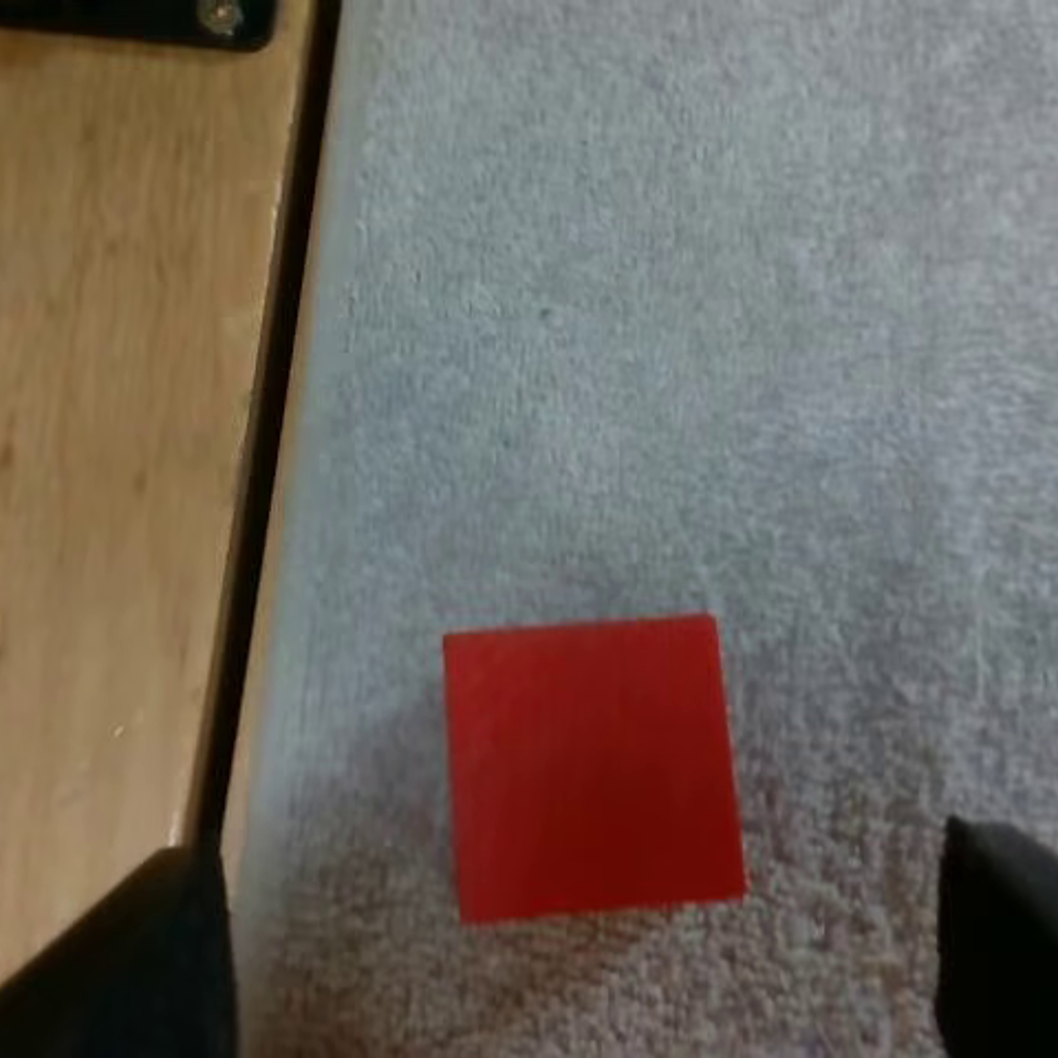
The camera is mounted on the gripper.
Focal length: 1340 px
Considering only the image's vertical axis, the way the bare wooden table strip lies from the red cube seen at x=596, y=761 is up.
The horizontal direction the bare wooden table strip must move in the image to reach the red cube seen at x=596, y=761 is right.
